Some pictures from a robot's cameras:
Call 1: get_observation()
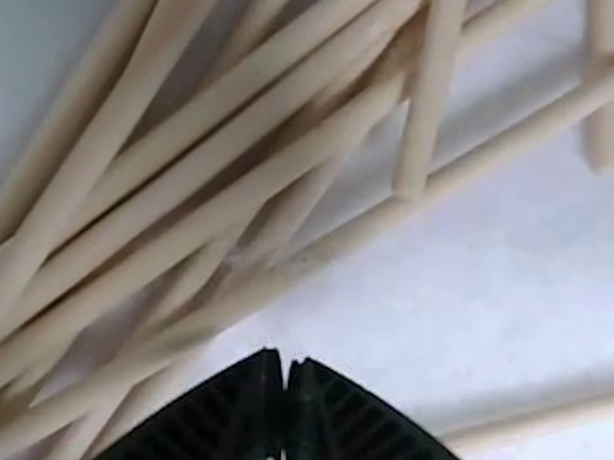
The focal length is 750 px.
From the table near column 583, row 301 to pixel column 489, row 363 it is 23 millimetres.
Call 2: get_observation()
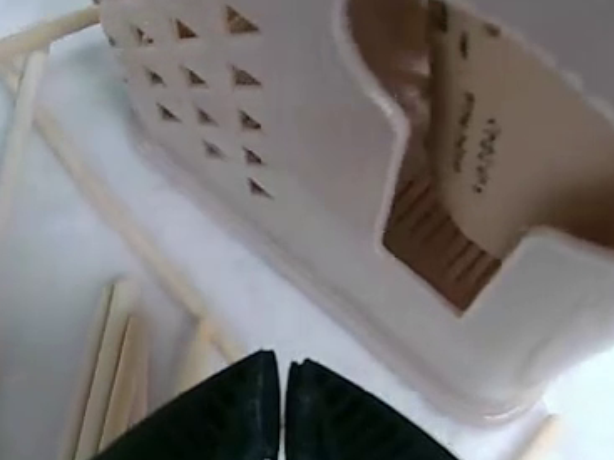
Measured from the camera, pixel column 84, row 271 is 218 millimetres away.
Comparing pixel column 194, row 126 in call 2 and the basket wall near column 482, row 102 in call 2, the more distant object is pixel column 194, row 126 in call 2.
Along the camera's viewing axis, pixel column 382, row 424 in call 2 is 119 millimetres out.
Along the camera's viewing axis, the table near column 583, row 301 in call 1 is 150 millimetres out.
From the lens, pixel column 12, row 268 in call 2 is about 218 millimetres away.
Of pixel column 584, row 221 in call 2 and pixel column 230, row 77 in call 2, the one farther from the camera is pixel column 230, row 77 in call 2.
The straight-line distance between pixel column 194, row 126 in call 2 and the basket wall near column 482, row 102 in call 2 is 96 millimetres.
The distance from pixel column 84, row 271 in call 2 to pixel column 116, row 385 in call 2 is 37 millimetres.
